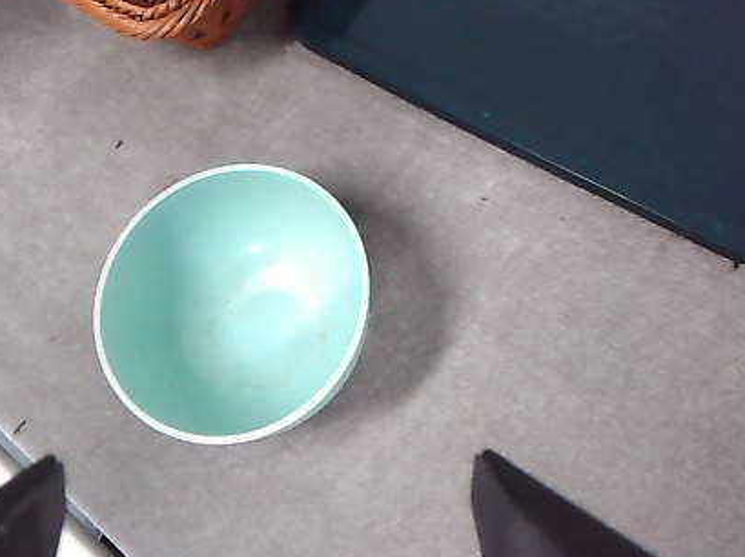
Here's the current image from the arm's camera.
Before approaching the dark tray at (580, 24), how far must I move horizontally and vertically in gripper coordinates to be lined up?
To line the gripper up with the dark tray at (580, 24) in its own frame, it should move 14.4 centimeters right and 4.6 centimeters up.
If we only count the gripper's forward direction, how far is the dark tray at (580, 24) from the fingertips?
Roughly 29.3 centimeters ahead of the tips.
